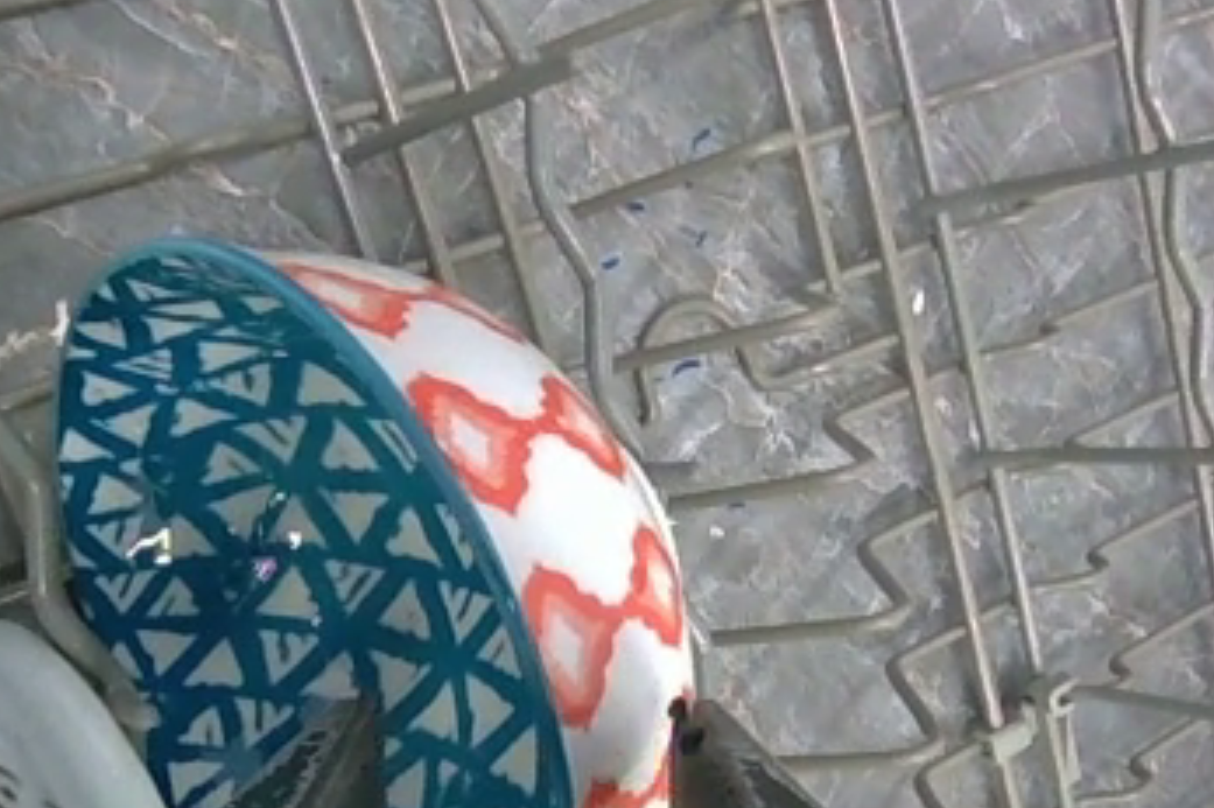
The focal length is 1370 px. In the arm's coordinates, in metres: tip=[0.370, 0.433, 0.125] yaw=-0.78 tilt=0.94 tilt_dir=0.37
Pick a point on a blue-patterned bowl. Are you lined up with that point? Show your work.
Blue-patterned bowl: at (281, 550)
Going straight down, the gripper lands at: (524, 746)
Error right in the image ≈ 0.004 m
Error up in the image ≈ 0.019 m
Image right, in the arm's axes = (cos(yaw), sin(yaw)) = (cos(-0.78), sin(-0.78)) = (0.711, -0.703)
Image up, in the arm's axes = (-sin(yaw), cos(yaw)) = (0.703, 0.711)
Move = error right · image right + error up · image up = 0.004 · (0.711, -0.703) + 0.019 · (0.703, 0.711) = (0.016, 0.011) m
Target = tip + move = (0.370, 0.433) + (0.016, 0.011) = (0.386, 0.444) m
Distance to move = √(0.016² + 0.011²) = 0.019 m
Lined up (within 0.02 m)? 0.019 < 0.02, so yes
